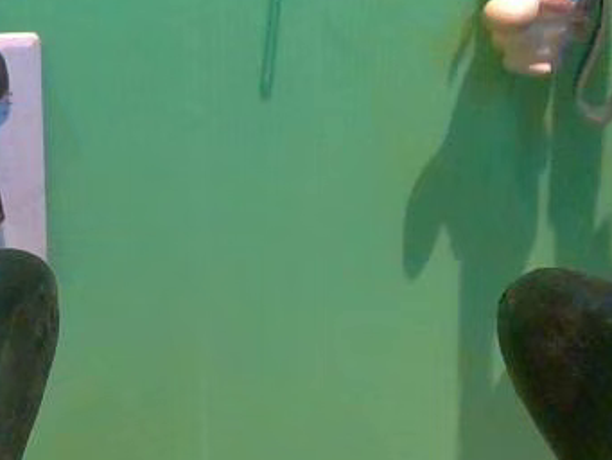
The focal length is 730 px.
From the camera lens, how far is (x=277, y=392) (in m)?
0.32

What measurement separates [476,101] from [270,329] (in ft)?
0.39

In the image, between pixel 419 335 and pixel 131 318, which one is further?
pixel 419 335

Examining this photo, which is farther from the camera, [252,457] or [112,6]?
[252,457]

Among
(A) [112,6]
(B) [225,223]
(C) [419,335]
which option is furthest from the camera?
(C) [419,335]

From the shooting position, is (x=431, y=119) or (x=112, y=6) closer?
(x=112, y=6)

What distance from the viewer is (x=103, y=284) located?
259 millimetres

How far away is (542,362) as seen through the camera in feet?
0.31

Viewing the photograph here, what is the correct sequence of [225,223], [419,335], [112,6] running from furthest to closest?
[419,335] → [225,223] → [112,6]

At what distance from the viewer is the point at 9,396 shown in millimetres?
78

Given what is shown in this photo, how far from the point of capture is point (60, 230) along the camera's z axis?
243 millimetres

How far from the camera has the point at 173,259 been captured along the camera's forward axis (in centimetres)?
26.5

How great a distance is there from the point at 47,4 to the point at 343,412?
0.22 metres

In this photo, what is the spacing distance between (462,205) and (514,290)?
197mm

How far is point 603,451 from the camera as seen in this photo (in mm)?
82

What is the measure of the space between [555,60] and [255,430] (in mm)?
194

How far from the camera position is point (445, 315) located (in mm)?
329

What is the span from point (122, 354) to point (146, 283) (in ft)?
0.11

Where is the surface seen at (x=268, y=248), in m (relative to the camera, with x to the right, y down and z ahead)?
(-0.014, 0.008, 0.277)

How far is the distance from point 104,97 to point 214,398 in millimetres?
140

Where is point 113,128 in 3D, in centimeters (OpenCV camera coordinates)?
(-6.1, -3.2, 23.2)

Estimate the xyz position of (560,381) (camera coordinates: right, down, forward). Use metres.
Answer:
(0.030, 0.018, 0.090)

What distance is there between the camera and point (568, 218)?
1.052 feet
